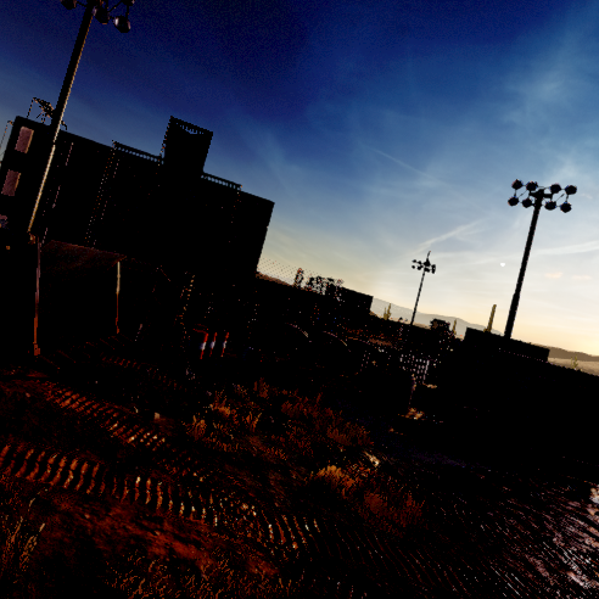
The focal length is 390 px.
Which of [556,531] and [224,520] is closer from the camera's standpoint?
[224,520]

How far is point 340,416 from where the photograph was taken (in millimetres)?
10202

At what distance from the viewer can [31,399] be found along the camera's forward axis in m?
6.66

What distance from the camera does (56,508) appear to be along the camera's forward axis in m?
4.56

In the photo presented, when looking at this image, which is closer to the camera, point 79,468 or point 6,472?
point 6,472

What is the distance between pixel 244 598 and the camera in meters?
4.01

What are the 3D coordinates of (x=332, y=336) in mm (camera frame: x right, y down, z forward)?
(1354, 1450, 15926)

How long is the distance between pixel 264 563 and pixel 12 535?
257 centimetres

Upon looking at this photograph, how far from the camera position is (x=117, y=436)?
251 inches

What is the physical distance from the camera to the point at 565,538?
7.30 meters

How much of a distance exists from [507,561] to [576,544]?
7.21 feet

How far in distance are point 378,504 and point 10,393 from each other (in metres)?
6.26

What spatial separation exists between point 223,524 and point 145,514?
953 millimetres

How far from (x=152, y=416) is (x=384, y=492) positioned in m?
4.36

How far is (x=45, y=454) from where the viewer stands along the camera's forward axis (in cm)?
557

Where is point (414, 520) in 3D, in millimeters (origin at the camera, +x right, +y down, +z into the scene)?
(1809, 3448, 6382)

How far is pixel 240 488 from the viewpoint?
599 cm

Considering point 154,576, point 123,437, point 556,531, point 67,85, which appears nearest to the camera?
point 154,576

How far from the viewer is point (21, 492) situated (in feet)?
15.5

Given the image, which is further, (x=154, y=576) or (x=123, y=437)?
(x=123, y=437)

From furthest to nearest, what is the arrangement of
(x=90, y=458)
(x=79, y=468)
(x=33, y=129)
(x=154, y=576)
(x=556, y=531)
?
1. (x=33, y=129)
2. (x=556, y=531)
3. (x=90, y=458)
4. (x=79, y=468)
5. (x=154, y=576)

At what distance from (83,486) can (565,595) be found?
21.3 feet

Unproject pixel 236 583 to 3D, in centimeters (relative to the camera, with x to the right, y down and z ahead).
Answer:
(-63, 285, 415)
